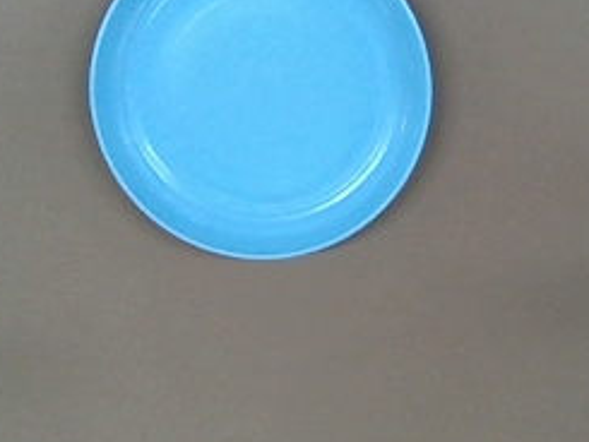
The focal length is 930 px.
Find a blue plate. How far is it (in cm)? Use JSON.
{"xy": [258, 61], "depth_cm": 55.8}
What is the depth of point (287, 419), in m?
0.607
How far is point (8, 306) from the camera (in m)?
0.596
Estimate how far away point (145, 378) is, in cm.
60.3
